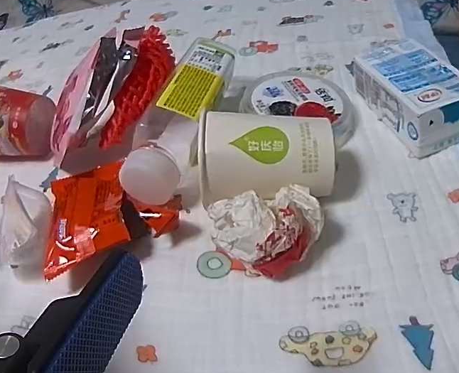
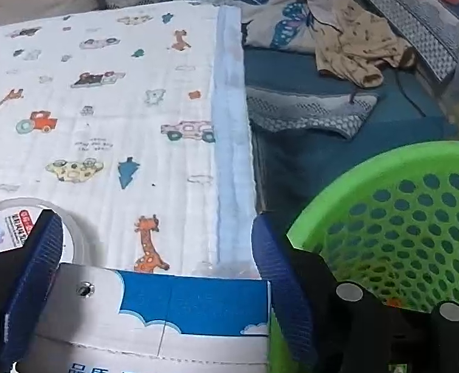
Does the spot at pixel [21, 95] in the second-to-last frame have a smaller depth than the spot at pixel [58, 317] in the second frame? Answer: no
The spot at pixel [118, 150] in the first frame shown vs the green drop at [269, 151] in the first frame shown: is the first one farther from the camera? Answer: yes
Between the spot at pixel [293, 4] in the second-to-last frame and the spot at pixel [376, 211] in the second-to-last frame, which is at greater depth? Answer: the spot at pixel [293, 4] in the second-to-last frame
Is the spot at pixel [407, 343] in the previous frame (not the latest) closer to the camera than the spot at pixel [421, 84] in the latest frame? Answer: yes
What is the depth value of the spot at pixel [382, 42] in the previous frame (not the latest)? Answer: roughly 17.4 in
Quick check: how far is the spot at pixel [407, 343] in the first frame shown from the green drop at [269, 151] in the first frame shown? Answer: roughly 5.4 in
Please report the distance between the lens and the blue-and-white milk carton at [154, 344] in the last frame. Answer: roughly 3.5 in
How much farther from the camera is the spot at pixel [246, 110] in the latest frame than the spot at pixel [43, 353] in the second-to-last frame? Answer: 10.4 in
